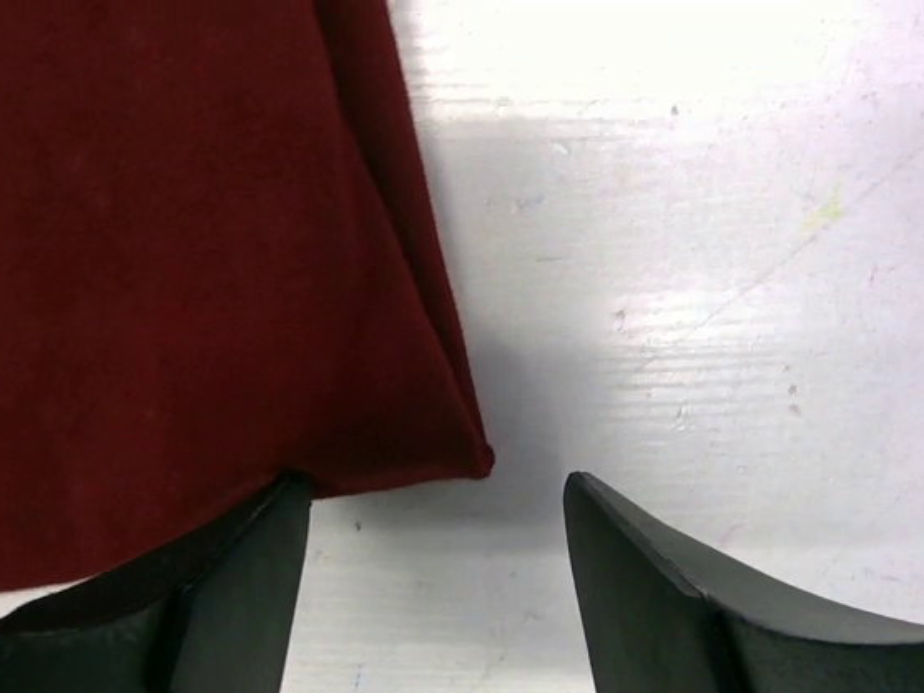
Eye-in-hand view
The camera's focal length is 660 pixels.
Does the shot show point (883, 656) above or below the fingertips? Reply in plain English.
Point (883, 656) appears below the fingertips in the shot.
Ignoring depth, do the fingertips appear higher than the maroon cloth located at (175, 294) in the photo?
No.
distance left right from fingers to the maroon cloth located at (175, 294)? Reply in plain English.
I need to move sideways to line up with the maroon cloth located at (175, 294), and the move is 5.3 cm left.
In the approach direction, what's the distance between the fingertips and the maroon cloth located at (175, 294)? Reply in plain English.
The approach depth from the fingertips to the maroon cloth located at (175, 294) is about 2.1 cm.
